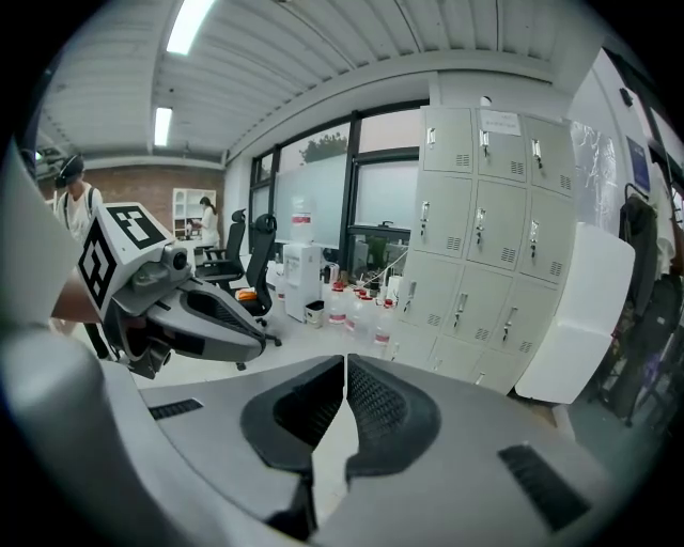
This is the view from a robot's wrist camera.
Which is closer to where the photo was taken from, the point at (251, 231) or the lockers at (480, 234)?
The lockers at (480, 234)

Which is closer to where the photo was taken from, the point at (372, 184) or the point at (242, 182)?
The point at (372, 184)

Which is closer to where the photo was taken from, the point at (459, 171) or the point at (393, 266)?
The point at (459, 171)

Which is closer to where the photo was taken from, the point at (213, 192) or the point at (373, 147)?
The point at (373, 147)

